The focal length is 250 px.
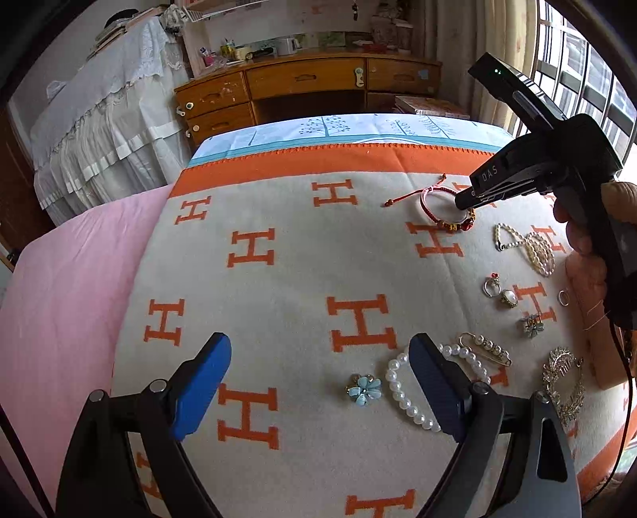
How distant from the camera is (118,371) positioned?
0.531ft

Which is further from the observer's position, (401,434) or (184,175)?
(184,175)

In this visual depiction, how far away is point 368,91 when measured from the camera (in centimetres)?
81.4

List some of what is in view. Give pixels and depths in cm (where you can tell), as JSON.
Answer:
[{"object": "white pearl bracelet", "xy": [402, 395]}, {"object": "small blue flower pin", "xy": [364, 389], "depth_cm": 13.8}]

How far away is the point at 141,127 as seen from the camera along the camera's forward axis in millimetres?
767

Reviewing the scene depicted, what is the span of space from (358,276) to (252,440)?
0.488ft

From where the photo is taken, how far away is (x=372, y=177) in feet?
0.878

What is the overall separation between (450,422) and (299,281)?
0.155 meters

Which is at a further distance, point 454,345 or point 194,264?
point 194,264

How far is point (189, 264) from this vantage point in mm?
222

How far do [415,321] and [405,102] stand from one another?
2.792 ft

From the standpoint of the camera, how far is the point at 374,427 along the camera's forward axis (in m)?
0.132

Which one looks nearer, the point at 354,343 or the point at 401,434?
the point at 401,434

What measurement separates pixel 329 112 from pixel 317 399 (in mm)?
1180

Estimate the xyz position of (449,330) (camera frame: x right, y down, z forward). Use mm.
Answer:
(99, 45, 161)

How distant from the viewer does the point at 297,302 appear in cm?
18.9

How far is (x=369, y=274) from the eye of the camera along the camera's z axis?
196 millimetres

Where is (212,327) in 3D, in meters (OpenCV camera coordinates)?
(-0.086, 0.047, 0.183)
